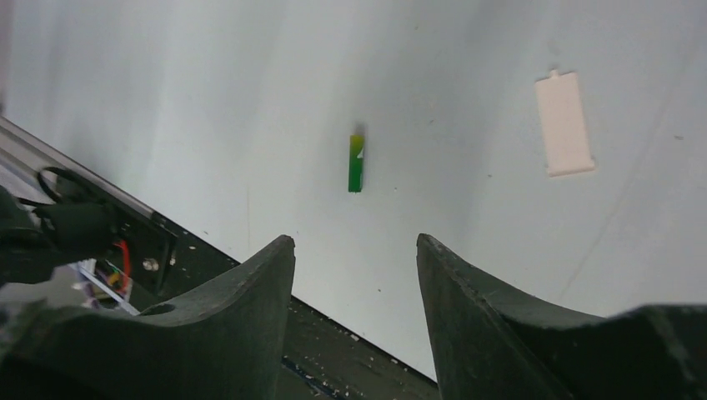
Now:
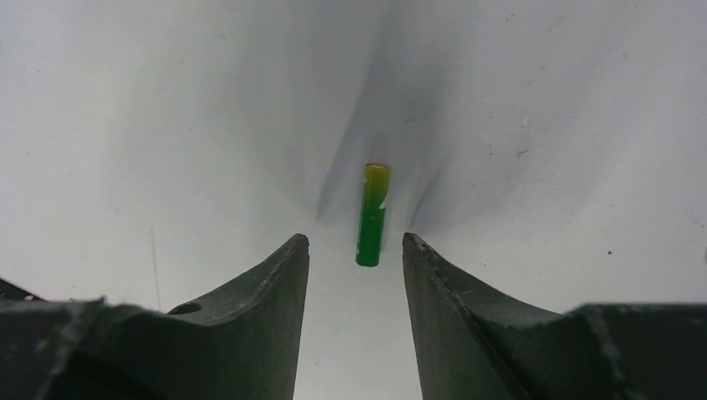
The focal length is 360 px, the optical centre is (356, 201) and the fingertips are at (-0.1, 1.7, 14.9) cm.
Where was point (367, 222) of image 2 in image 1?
[352, 167]
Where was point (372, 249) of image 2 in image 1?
[354, 181]
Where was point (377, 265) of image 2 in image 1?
[360, 193]
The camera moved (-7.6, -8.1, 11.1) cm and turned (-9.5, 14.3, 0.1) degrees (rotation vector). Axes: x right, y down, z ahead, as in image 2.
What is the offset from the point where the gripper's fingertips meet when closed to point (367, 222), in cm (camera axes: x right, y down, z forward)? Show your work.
Match in image 1: (352, 167)
Lens distortion: small
With the camera's turn undone = (352, 167) rotated by (9.5, -14.3, -0.1) degrees = (258, 103)
Disparity in y = 103 - 222 = -119 px
Pixels from centre = 103 - 201 = -98 px
Depth = (focal length × move down - pixels from centre × move ahead) / disparity = (360 × (-8.1) - (-98) × 11.1) / (-119) = (-2916 - (-1087.8)) / (-119) = -1828.2 / (-119) = 15.4 cm
Right of the camera = (x - centre x) × depth / focal length = (367 - 356) × 15.4 / 360 = 0.5 cm
Down from the camera = (y - centre y) × depth / focal length = (222 - 201) × 15.4 / 360 = 0.9 cm
From the fingertips = (right, down, depth) - fingertips = (0.5, 0.9, 15.4) - (-0.1, 1.7, 14.9) = (0.6, -0.8, 0.5) cm
Between the fingers? maybe
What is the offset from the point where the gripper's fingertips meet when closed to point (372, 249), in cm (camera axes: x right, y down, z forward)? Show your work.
Match in image 1: (354, 181)
Lens distortion: small
With the camera's turn undone = (354, 181) rotated by (9.5, -14.3, -0.1) degrees = (261, 118)
Disparity in y = 118 - 249 = -131 px
Pixels from centre = 118 - 201 = -83 px
Depth = (focal length × move down - pixels from centre × move ahead) / disparity = (360 × (-8.1) - (-83) × 11.1) / (-131) = (-2916 - (-921.3)) / (-131) = -1994.7 / (-131) = 15.2 cm
Right of the camera = (x - centre x) × depth / focal length = (372 - 356) × 15.2 / 360 = 0.7 cm
Down from the camera = (y - centre y) × depth / focal length = (249 - 201) × 15.2 / 360 = 2.0 cm
From the fingertips = (right, down, depth) - fingertips = (0.7, 2.0, 15.2) - (-0.1, 1.7, 14.9) = (0.8, 0.3, 0.3) cm
Between the fingers? yes
